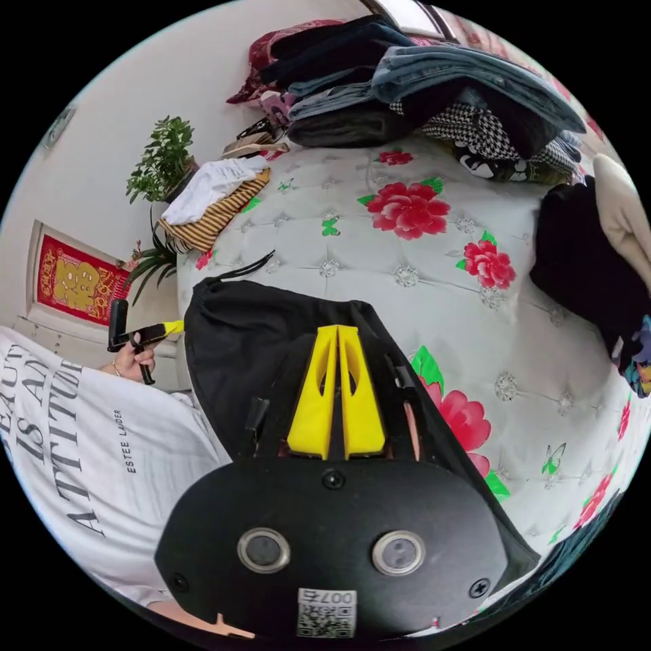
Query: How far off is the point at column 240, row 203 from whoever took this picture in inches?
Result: About 20.4 inches
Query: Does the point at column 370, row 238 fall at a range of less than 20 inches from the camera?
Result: Yes
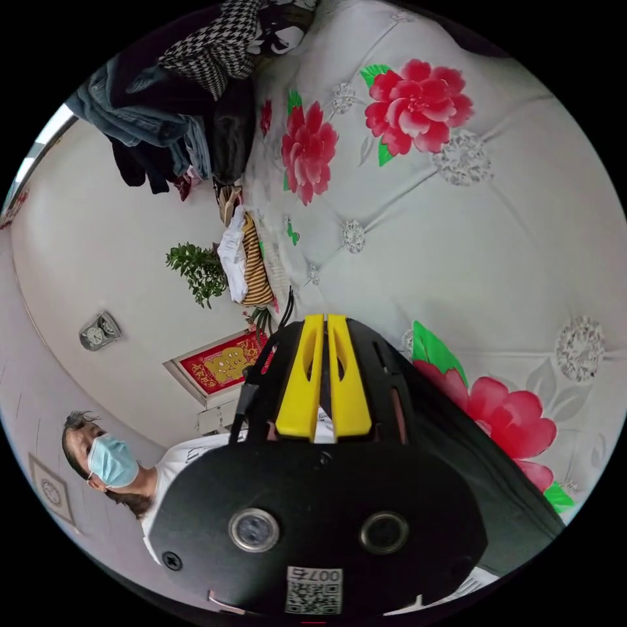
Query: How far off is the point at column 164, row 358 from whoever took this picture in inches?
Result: About 67.5 inches
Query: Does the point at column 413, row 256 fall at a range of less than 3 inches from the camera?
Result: No
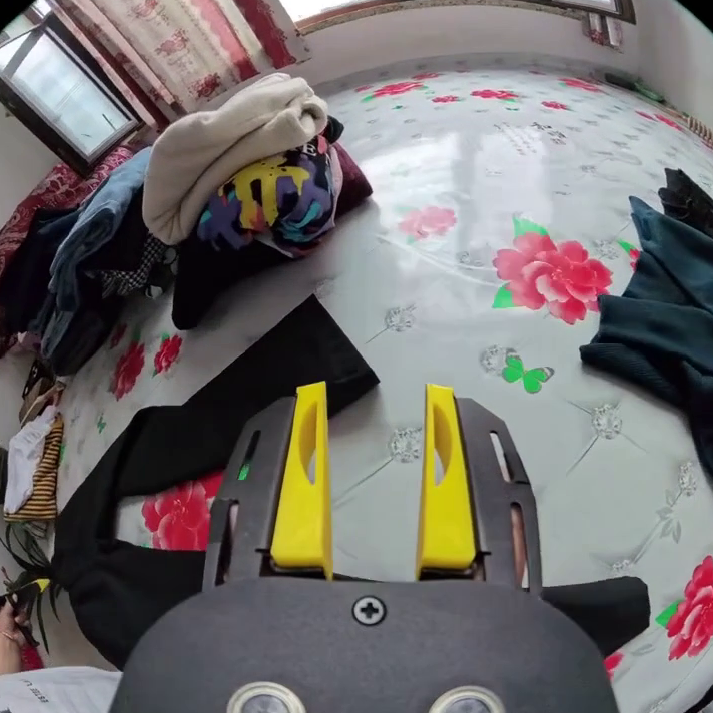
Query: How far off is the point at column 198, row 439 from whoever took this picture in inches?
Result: About 14.5 inches
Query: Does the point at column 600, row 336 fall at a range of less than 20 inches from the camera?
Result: Yes
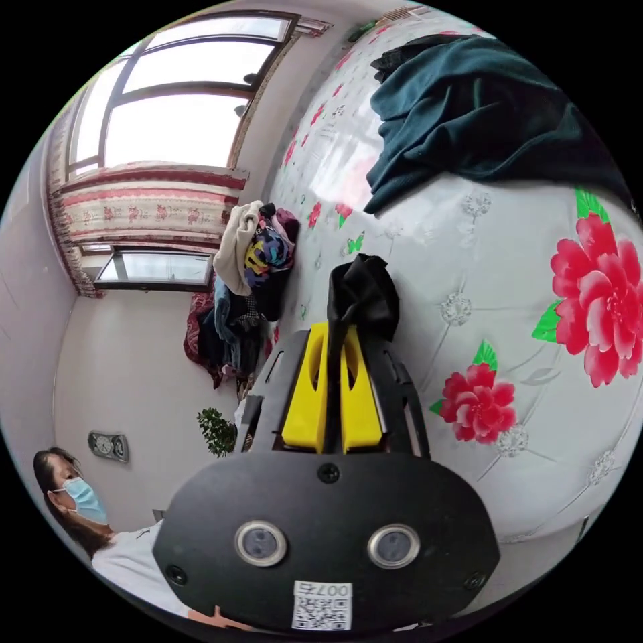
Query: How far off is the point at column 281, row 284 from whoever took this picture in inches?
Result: About 30.5 inches
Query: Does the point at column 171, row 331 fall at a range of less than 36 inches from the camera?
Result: No
